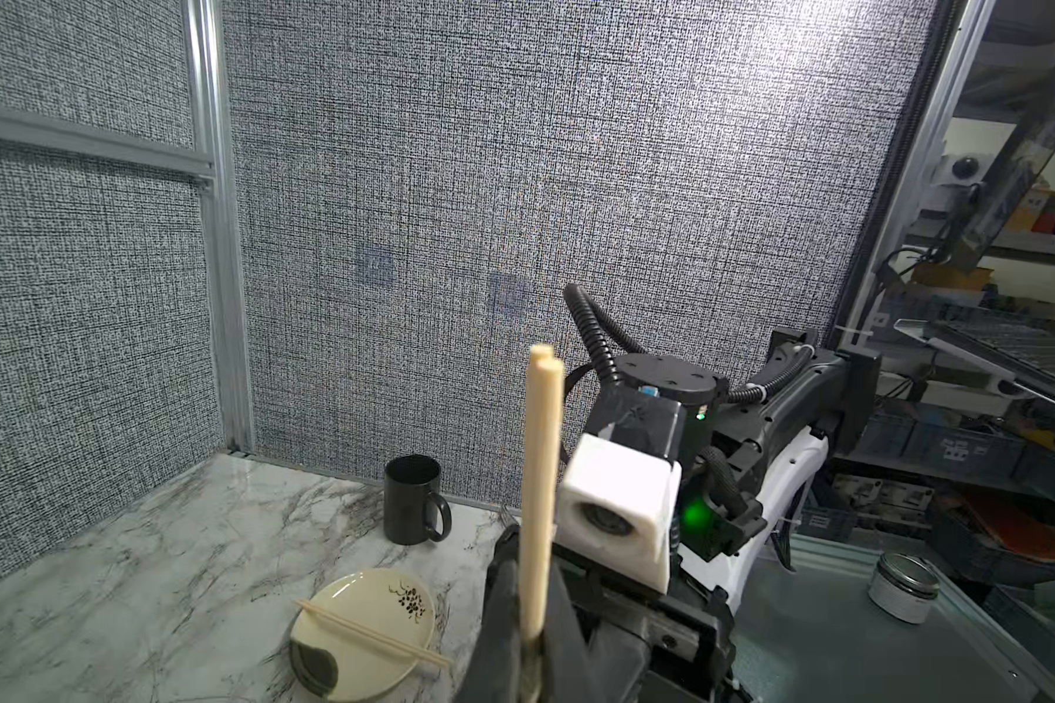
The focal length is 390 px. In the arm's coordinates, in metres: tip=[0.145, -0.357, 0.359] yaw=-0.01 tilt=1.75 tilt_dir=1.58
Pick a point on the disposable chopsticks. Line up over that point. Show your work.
Disposable chopsticks: at (543, 462)
Where the gripper would land: below the picture
Offset right in the picture ≈ -0.002 m
Offset up in the picture ≈ -0.020 m (measured in the arm's xy plane; from this camera angle, the point appears above the landing spot)
Picture right, in the arm's axes = (cos(yaw), sin(yaw)) = (cos(-0.01), sin(-0.01)) = (1.000, -0.010)
Picture up, in the arm's axes = (-sin(yaw), cos(yaw)) = (0.010, 1.000)
Move = offset right * picture right + offset up * picture up = -0.002 * (1.000, -0.010) + (-0.020) * (0.010, 1.000) = (-0.002, -0.020) m
New position = tip + move = (0.145, -0.357) + (-0.002, -0.020) = (0.143, -0.377) m
Length of the move = sqrt((-0.002)^2 + (-0.020)^2) = 0.02010 m
Lined up before the move (within 0.02 m)? 0.02010 >= 0.02, so no
